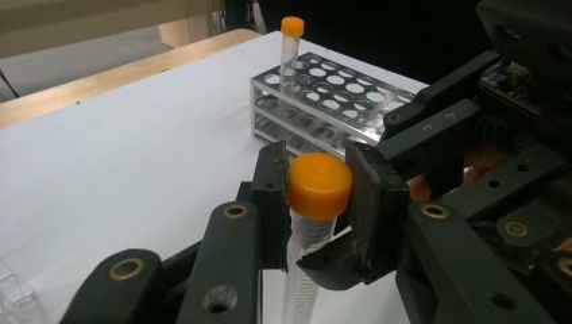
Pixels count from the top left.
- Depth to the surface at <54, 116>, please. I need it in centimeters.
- Approx. 34.4 cm.
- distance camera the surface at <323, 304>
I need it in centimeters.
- Approx. 20.8 cm.
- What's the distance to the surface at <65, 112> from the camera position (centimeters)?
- Approx. 35.2 cm.
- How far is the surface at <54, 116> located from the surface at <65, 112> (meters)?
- Approx. 0.012 m.
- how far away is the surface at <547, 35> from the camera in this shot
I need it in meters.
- Approx. 0.094 m.
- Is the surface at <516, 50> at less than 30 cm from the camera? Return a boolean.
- True
